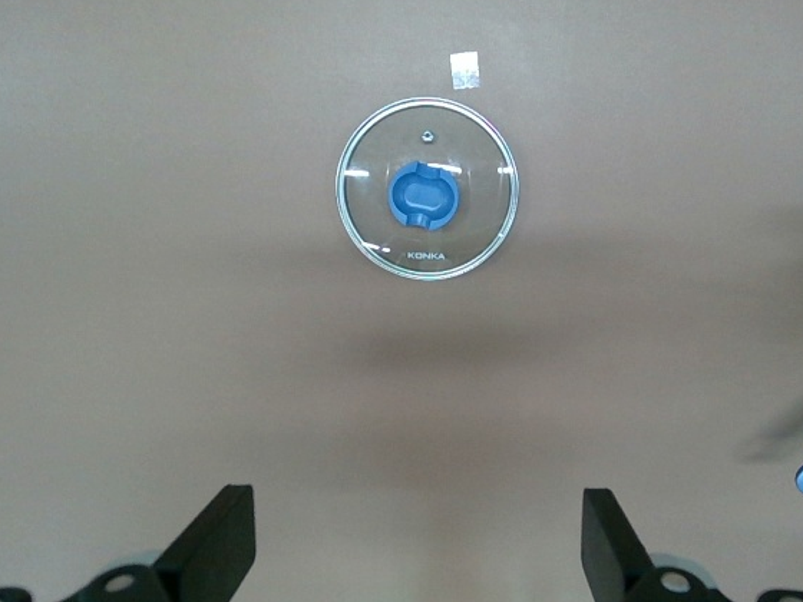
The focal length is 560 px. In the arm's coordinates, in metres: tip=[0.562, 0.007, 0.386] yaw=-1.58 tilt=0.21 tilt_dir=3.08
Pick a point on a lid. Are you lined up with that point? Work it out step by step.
Lid: pixel (429, 188)
Going straight down, the gripper lands at: (448, 236)
Gap right in the picture ≈ -0.014 m
Gap up in the picture ≈ 0.051 m
Picture right, in the arm's axes = (cos(yaw), sin(yaw)) = (cos(-1.58), sin(-1.58)) = (-0.009, -1.000)
Picture up, in the arm's axes = (-sin(yaw), cos(yaw)) = (1.000, -0.009)
Move = gap right × picture right + gap up × picture up = -0.014 × (-0.009, -1.000) + 0.051 × (1.000, -0.009) = (0.051, 0.014) m
Target = tip + move = (0.562, 0.007) + (0.051, 0.014) = (0.613, 0.021) m
Distance to move = √(0.051² + 0.014²) = 0.053 m
Lined up (within 0.02 m)? 0.053 ≥ 0.02, so no
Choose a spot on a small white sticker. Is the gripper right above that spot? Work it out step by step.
Small white sticker: pixel (465, 70)
Going straight down, the gripper lands at: (448, 236)
Gap right in the picture ≈ 0.020 m
Gap up in the picture ≈ 0.150 m
Picture right, in the arm's axes = (cos(yaw), sin(yaw)) = (cos(-1.58), sin(-1.58)) = (-0.009, -1.000)
Picture up, in the arm's axes = (-sin(yaw), cos(yaw)) = (1.000, -0.009)
Move = gap right × picture right + gap up × picture up = 0.020 × (-0.009, -1.000) + 0.150 × (1.000, -0.009) = (0.150, -0.021) m
Target = tip + move = (0.562, 0.007) + (0.150, -0.021) = (0.712, -0.014) m
Distance to move = √(0.150² + (-0.021)²) = 0.151 m
Lined up (within 0.02 m)? 0.151 ≥ 0.02, so no
